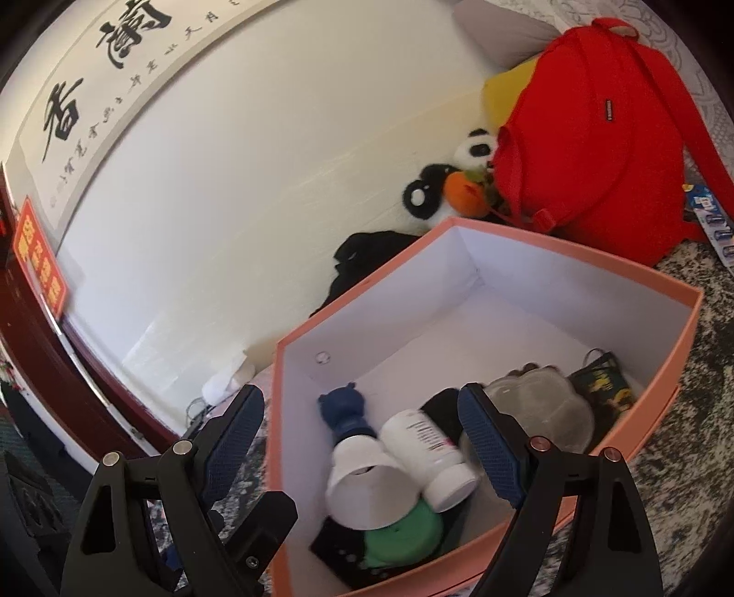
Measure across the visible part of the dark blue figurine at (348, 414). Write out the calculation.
Real size ≈ 5.3 cm
Edge pixels: (326, 422), (364, 409)
Apparent size = sqrt((364 - 326)^2 + (422 - 409)^2) = 40 px
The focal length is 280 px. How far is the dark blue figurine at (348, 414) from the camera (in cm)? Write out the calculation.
Depth = focal length * real size / apparent size = 280 * 5.3 / 40 = 37.1 cm
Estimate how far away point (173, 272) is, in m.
0.675
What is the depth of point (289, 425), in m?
0.275
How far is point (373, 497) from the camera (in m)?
0.170
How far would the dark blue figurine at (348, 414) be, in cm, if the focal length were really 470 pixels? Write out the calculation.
Depth = focal length * real size / apparent size = 470 * 5.3 / 40 = 62.3 cm
